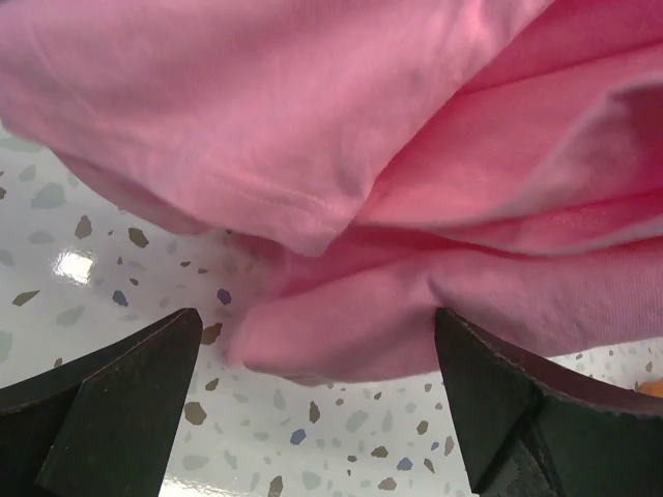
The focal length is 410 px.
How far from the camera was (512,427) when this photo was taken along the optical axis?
0.283 ft

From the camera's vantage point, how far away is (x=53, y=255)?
325 mm

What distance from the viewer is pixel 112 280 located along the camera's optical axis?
0.339 m

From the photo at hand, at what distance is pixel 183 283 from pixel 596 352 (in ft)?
1.870

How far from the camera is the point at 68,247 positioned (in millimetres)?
331

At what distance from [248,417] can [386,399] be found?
0.474ft

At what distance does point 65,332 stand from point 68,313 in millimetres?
15

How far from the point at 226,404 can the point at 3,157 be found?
0.905 ft

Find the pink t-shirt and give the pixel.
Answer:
(312, 124)

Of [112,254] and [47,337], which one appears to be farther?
[112,254]

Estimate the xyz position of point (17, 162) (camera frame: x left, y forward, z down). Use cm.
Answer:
(26.6, 33.1, -7.4)

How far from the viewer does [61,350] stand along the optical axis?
311 millimetres

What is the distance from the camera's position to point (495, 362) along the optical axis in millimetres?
95

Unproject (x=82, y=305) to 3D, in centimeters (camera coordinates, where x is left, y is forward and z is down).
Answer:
(20.8, 32.5, 4.4)

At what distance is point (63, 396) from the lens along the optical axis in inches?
2.96

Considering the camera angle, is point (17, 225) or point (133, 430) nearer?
point (133, 430)

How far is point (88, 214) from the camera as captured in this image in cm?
34.4

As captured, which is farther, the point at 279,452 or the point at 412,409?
the point at 412,409
